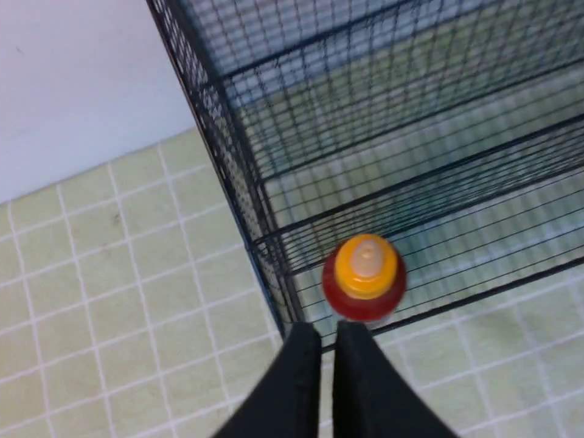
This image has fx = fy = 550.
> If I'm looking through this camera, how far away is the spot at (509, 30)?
About 47.4 cm.
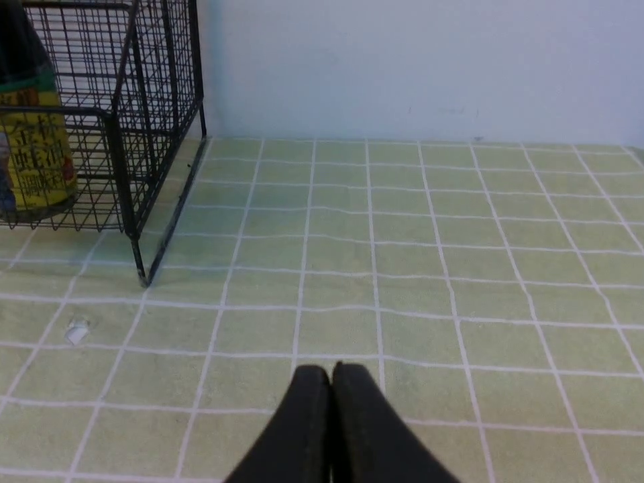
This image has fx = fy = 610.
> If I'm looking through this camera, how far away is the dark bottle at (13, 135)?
About 33.9 cm.
